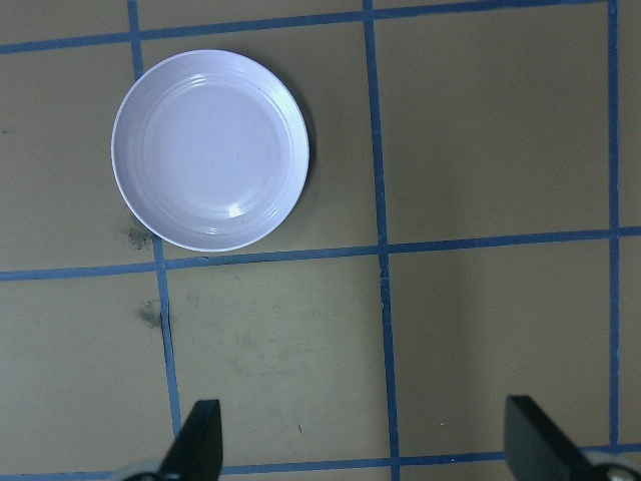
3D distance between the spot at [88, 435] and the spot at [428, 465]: 38.4 centimeters
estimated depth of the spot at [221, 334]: 50.5 centimeters
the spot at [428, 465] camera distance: 51.3 centimeters
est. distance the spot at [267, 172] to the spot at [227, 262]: 10.5 centimeters
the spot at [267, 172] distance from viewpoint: 48.3 centimeters
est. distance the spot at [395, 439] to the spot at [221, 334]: 22.3 centimeters
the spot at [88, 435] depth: 52.3 centimeters
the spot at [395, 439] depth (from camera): 51.1 centimeters
